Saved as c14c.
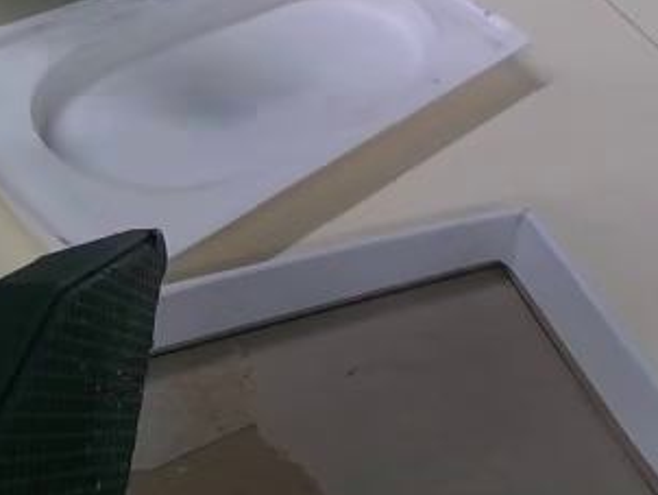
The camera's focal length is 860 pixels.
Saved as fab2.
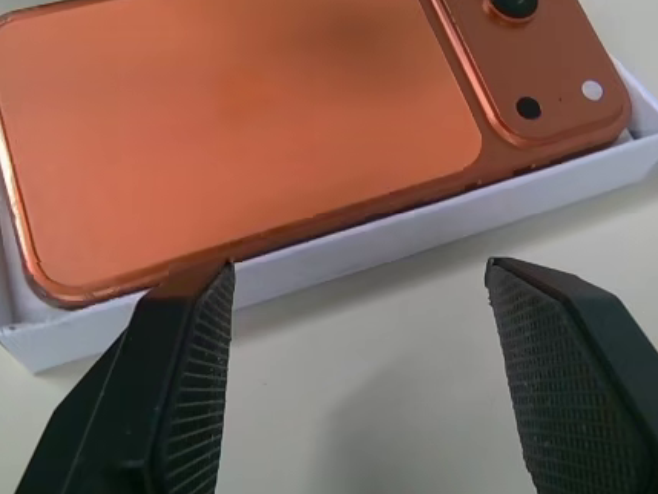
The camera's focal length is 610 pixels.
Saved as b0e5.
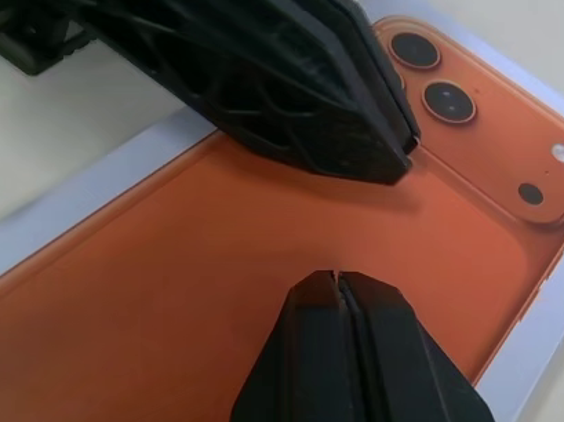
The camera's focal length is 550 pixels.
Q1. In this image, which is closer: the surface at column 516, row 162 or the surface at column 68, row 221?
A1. surface at column 68, row 221

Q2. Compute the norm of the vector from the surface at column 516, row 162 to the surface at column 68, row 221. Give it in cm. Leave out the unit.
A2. 10.8

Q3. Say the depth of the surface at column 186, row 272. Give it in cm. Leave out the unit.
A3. 9.8

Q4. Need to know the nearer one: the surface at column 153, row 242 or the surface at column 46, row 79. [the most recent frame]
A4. surface at column 153, row 242

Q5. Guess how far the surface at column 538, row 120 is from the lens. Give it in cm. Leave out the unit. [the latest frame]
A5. 15.0

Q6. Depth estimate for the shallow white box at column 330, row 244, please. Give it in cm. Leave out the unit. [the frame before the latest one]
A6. 14.1

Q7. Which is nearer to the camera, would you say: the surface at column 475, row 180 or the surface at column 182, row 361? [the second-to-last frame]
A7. surface at column 182, row 361

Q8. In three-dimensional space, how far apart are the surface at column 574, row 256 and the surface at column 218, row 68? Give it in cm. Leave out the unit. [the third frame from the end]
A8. 11.3

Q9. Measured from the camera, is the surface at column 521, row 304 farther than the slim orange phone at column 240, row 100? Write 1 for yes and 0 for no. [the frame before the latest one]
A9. 0

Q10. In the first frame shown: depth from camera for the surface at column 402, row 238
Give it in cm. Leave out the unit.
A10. 20.7

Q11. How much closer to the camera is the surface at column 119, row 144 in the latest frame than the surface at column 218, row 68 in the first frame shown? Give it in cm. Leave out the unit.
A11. 12.4

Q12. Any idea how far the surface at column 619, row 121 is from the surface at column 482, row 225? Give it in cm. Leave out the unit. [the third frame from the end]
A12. 8.3

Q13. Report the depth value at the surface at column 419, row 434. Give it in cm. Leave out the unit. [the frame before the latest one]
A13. 13.1

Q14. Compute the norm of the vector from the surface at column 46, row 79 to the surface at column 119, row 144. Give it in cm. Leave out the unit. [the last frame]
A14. 3.0

